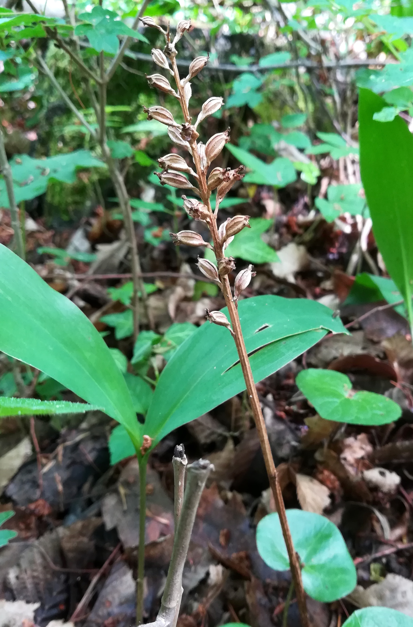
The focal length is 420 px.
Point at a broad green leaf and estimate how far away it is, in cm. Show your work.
Location: (220, 360)
Edges: (143, 427), (322, 305)
Size in the image = sqrt((322 - 143)^2 + (427 - 305)^2) = 217 px
Actual size ≈ 8.6 cm
Depth = focal length * actual size / size in the image = 420 * 8.6 / 217 = 16.6 cm
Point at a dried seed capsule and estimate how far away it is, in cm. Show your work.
Location: (175, 180)
Edges: (154, 172), (198, 190)
Size in the image = sqrt((198 - 154)^2 + (190 - 172)^2) = 48 px
Actual size ≈ 1.5 cm
Depth = focal length * actual size / size in the image = 420 * 1.5 / 48 = 13.1 cm
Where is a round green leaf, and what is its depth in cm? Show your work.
Location: (344, 399)
Edges: (296, 379), (396, 419)
Size in the image = sqrt((396 - 296)^2 + (419 - 379)^2) = 108 px
Actual size ≈ 5.3 cm
Depth = focal length * actual size / size in the image = 420 * 5.3 / 108 = 20.6 cm
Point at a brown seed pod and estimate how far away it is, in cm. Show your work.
Location: (188, 239)
Edges: (169, 234), (209, 244)
Size in the image = sqrt((209 - 169)^2 + (244 - 234)^2) = 41 px
Actual size ≈ 1.4 cm
Depth = focal length * actual size / size in the image = 420 * 1.4 / 41 = 14.3 cm
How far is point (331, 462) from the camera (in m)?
0.238
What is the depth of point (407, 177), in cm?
22.5
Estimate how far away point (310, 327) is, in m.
0.170
